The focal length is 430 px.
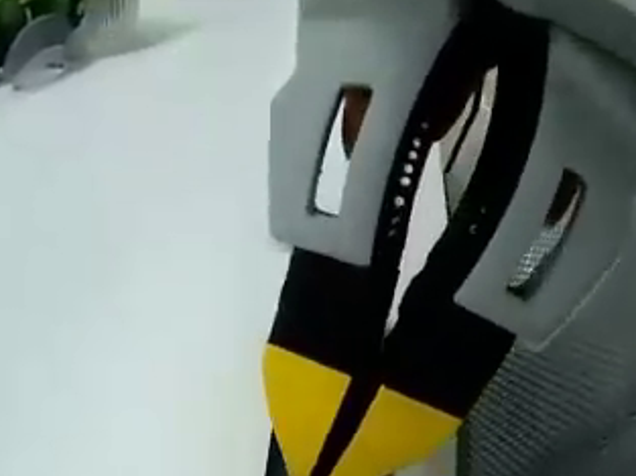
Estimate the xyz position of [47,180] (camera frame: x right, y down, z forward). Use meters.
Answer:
(-0.189, -0.048, 0.259)

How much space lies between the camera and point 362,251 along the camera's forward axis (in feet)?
0.297

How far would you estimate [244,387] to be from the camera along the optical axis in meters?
0.153

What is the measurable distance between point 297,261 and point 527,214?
0.050 metres

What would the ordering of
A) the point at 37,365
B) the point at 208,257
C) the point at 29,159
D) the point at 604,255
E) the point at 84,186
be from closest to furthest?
1. the point at 604,255
2. the point at 37,365
3. the point at 208,257
4. the point at 84,186
5. the point at 29,159

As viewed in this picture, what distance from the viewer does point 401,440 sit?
0.317 feet

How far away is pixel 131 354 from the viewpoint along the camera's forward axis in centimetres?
15.9

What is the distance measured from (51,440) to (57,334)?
52 mm

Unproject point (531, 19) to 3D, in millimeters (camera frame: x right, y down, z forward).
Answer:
(42, -46, 72)

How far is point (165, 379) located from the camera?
5.97 inches

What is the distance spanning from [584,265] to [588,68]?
4.1 centimetres

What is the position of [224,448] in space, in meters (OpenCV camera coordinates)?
(-0.033, 0.071, 0.132)

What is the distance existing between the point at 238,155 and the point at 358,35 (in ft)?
0.723

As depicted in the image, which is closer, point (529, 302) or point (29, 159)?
point (529, 302)

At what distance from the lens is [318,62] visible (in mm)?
83

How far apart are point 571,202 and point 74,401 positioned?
17.4 cm

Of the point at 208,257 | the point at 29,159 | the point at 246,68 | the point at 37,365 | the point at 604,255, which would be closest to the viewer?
the point at 604,255

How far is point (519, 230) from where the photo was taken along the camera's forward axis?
0.081 meters

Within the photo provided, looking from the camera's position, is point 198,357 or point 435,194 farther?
point 435,194

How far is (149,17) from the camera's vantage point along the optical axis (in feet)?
2.477

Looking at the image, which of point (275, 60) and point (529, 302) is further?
point (275, 60)

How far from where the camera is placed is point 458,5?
7.2 cm
